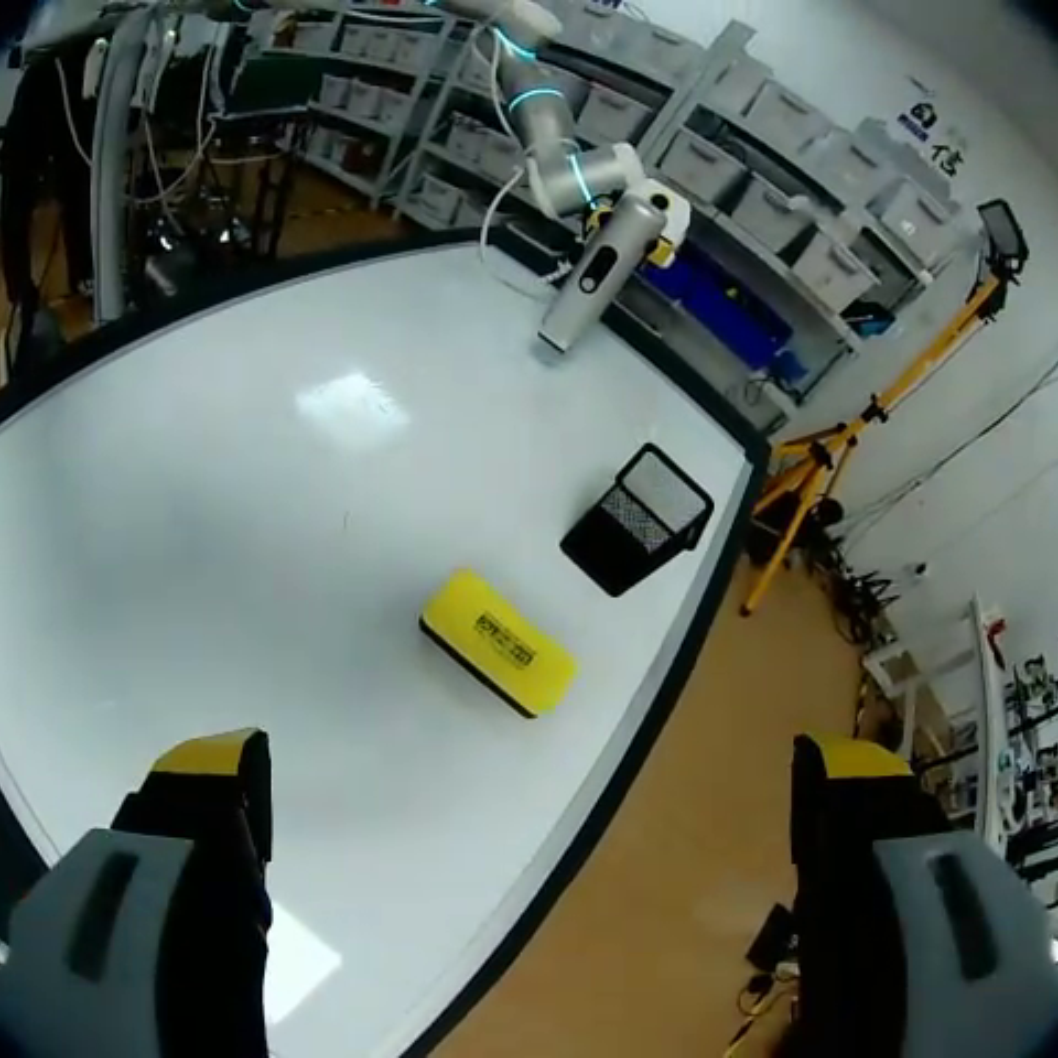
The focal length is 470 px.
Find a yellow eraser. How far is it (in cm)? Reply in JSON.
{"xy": [499, 644], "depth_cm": 30.5}
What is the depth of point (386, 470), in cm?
36.8
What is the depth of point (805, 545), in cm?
209.9
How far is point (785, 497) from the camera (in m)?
1.835
